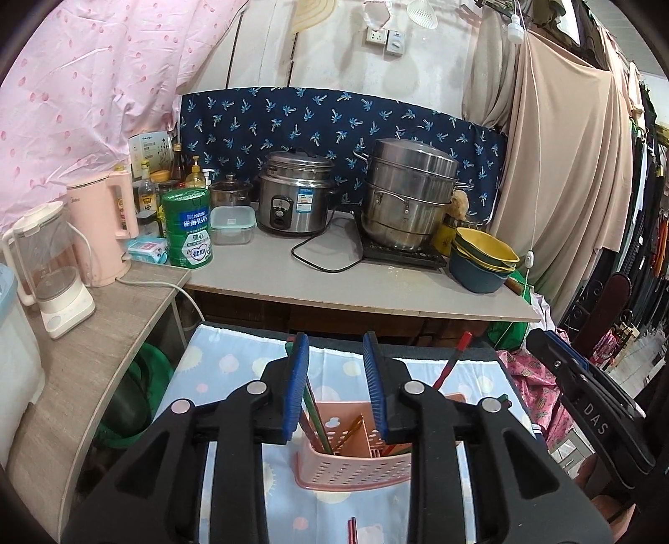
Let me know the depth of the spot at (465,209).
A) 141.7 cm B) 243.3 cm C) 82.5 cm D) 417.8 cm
C
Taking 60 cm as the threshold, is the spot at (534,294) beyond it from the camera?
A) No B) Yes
B
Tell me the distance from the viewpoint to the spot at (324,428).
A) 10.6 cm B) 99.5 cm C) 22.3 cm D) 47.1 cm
C
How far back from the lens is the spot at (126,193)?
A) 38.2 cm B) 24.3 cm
A
